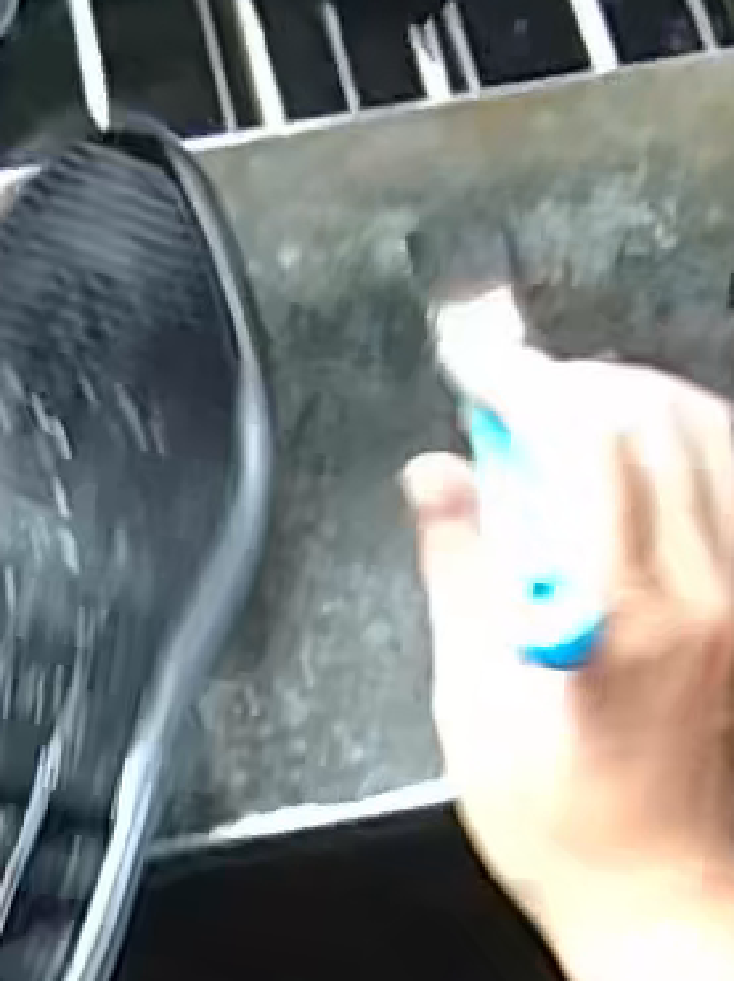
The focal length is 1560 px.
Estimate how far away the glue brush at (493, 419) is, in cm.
39.6
